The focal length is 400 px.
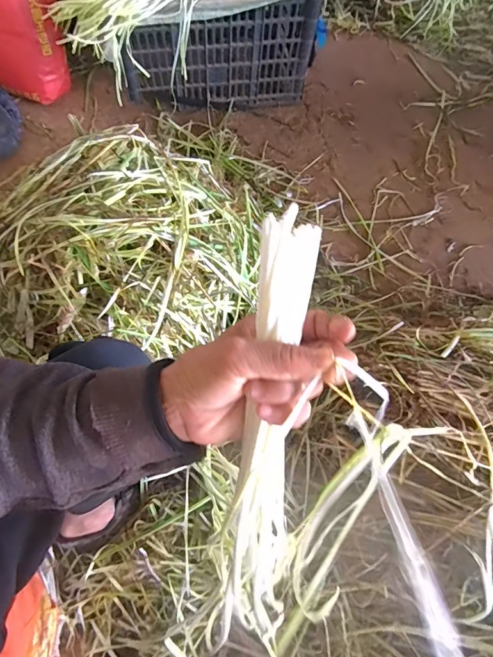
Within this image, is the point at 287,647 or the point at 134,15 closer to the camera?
the point at 287,647

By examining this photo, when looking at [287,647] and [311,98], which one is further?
[311,98]

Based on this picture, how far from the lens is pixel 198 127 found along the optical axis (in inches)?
41.48

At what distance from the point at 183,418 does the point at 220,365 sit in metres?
0.048

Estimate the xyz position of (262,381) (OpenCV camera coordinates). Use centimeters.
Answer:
(0.9, 3.0, 23.6)

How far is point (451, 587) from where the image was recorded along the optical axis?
60.4cm

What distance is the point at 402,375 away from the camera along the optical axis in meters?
0.673

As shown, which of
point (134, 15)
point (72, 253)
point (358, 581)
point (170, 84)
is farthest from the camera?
point (170, 84)

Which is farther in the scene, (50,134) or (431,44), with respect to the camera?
(431,44)

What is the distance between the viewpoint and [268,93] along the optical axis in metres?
1.102

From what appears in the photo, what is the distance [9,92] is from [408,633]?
1.432 meters

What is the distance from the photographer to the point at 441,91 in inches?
48.00

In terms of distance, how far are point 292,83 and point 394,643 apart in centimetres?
123.6

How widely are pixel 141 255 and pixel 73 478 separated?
362 millimetres

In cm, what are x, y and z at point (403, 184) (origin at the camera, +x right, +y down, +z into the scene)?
(41.5, -38.6, 106.1)

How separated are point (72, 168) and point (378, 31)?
50.08 inches

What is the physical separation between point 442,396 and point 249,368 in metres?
0.527

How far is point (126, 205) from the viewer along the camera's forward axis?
588mm

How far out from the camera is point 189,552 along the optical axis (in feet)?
2.063

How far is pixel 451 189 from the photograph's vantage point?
1.068 meters

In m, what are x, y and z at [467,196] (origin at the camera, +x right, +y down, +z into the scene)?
(0.582, -0.354, 1.066)

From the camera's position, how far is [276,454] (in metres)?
0.263

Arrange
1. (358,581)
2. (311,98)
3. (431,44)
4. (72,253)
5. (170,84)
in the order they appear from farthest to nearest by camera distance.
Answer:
(431,44)
(311,98)
(170,84)
(358,581)
(72,253)
